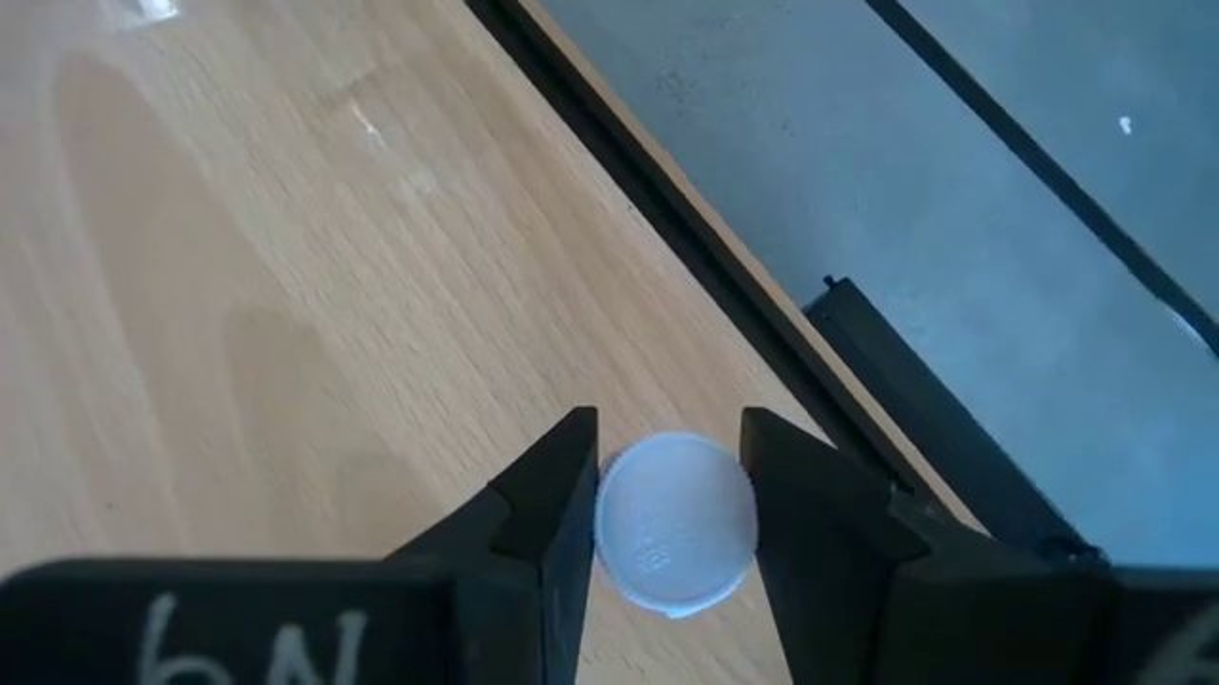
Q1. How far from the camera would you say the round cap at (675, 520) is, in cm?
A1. 9.0

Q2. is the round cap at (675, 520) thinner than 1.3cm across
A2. no

